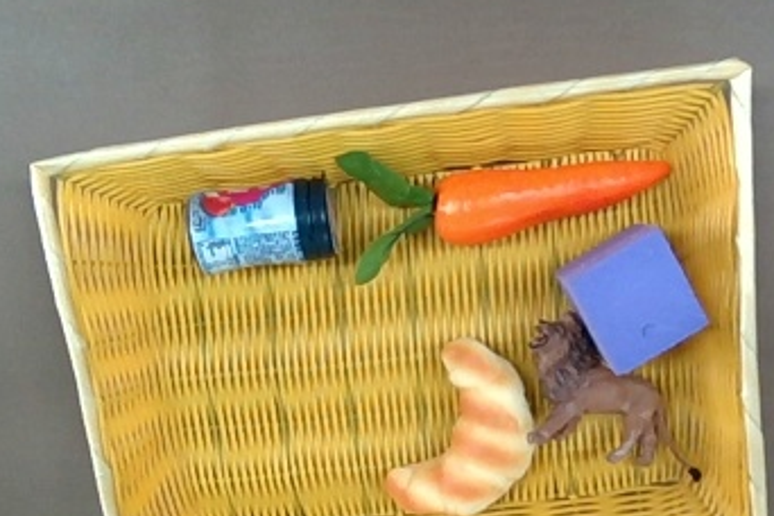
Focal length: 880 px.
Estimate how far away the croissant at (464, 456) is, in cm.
54.9
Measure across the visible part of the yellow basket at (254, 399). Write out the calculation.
Physical size ≈ 38.0 cm
Edge pixels: (82, 407), (752, 313)
Size in the image = √((752 − 82)² + (407 − 313)²) = 677 px
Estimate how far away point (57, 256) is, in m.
0.478
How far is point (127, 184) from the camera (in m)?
0.494
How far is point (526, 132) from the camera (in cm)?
49.1
